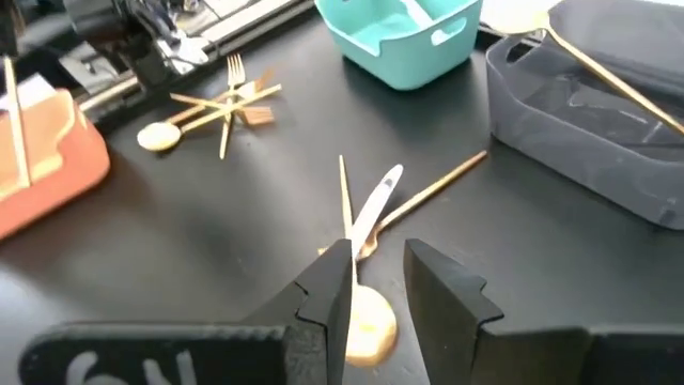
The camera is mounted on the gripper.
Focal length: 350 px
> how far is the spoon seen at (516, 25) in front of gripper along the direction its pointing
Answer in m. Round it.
The spoon seen at (516, 25): 0.25 m.
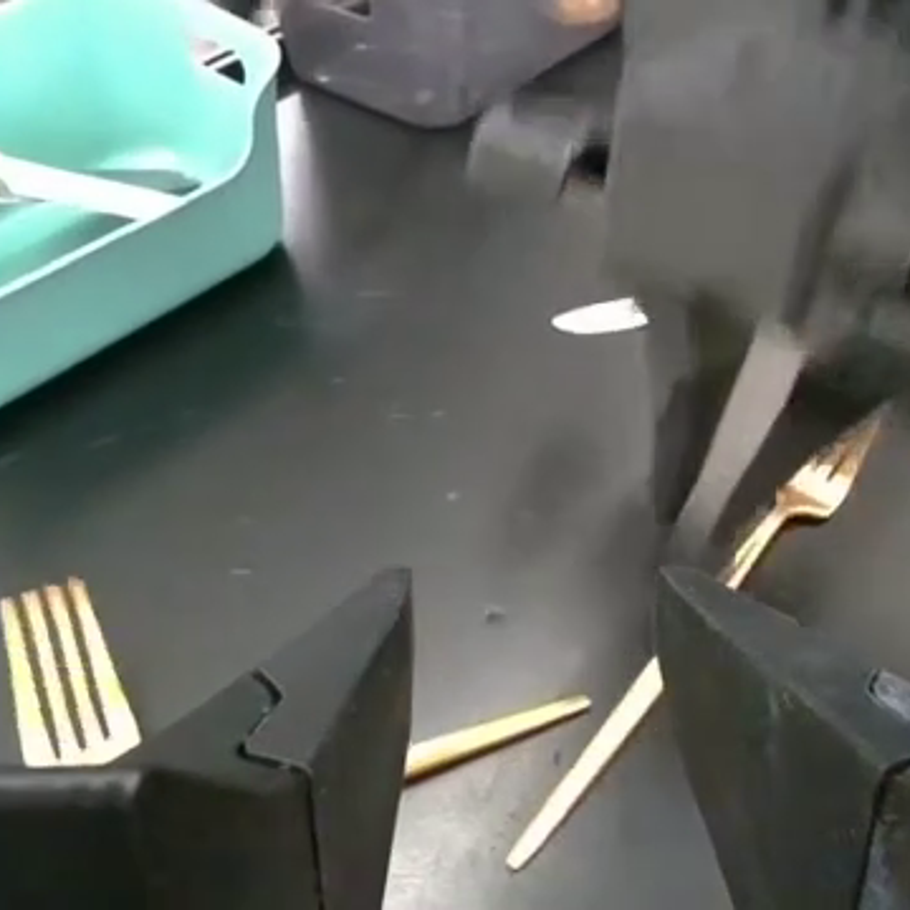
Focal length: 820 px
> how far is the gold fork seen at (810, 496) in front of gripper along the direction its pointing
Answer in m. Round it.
The gold fork seen at (810, 496): 0.14 m.
